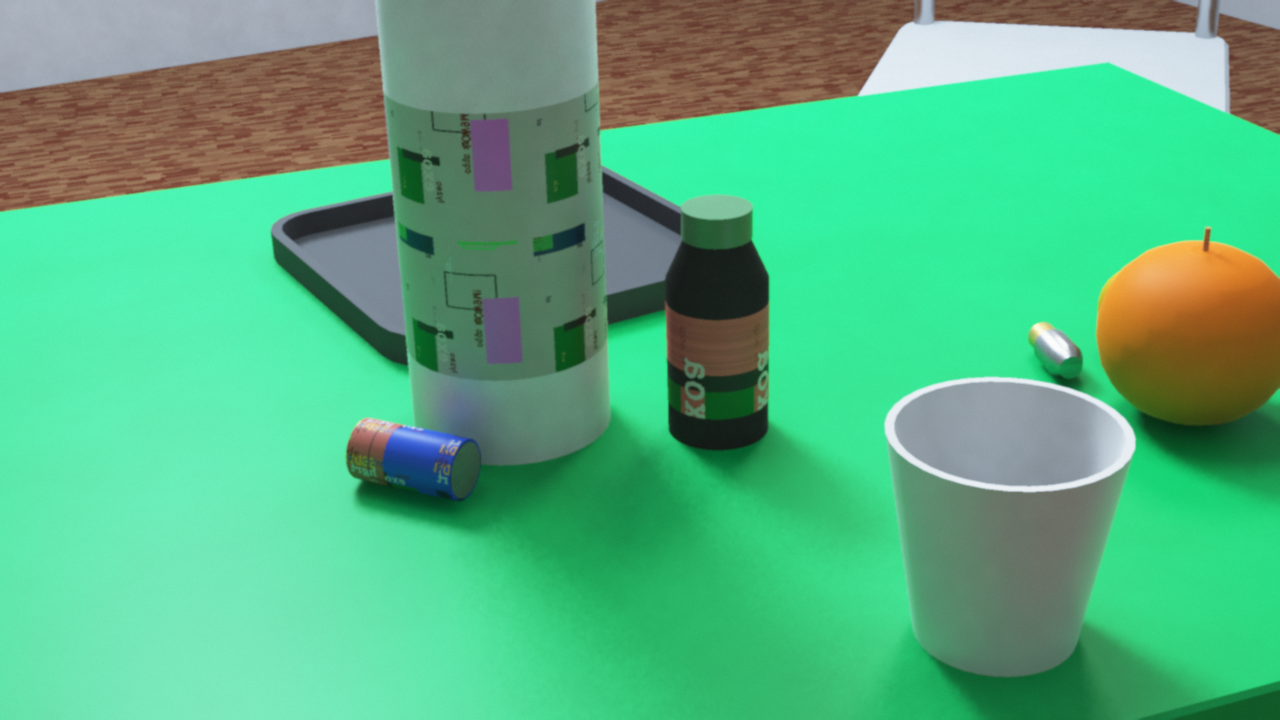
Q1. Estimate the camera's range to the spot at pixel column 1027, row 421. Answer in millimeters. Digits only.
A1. 621

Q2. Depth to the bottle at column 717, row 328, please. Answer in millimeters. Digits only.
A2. 722

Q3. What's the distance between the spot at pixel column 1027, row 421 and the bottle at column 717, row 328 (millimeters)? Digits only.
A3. 150

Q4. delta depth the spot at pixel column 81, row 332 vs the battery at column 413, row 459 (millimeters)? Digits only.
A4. 174

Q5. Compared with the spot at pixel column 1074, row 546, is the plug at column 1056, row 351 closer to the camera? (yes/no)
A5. no

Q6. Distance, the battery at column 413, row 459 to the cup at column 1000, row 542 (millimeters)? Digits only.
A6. 253

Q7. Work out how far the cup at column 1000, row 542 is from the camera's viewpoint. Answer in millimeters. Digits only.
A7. 561

